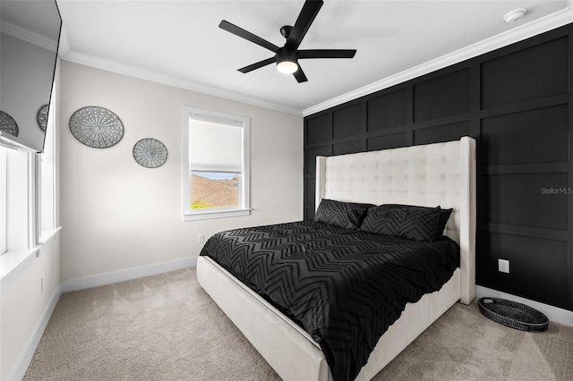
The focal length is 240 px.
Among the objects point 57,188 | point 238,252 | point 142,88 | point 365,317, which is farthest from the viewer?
point 142,88

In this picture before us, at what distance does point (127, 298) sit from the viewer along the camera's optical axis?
2.55 meters

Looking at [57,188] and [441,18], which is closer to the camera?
[441,18]

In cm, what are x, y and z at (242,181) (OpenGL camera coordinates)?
(-73, 16, -404)

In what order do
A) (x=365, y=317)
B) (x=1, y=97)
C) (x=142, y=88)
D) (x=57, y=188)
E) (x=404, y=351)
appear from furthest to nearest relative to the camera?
(x=142, y=88), (x=57, y=188), (x=404, y=351), (x=365, y=317), (x=1, y=97)

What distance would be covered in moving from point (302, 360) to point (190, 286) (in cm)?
197

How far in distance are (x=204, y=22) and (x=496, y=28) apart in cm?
272

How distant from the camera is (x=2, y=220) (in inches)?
61.3

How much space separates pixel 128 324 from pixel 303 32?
2762 millimetres

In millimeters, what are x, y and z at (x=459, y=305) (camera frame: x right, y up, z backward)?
(1711, -1137, -2410)

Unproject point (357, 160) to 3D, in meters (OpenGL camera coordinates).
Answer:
(1.05, 0.44, -3.59)

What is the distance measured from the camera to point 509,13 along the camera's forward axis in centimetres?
210

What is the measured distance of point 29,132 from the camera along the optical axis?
1.37 m

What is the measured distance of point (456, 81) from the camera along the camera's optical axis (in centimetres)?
278

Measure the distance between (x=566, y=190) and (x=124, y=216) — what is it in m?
4.52

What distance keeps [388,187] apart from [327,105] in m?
1.90

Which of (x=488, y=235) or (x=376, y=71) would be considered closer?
(x=488, y=235)

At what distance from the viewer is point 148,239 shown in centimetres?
318

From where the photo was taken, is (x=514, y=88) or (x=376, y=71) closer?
(x=514, y=88)

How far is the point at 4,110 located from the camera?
1.04 metres

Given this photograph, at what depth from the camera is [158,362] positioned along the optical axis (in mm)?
1651

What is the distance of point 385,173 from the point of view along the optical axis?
326cm

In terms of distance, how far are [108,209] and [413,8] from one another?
3729 mm
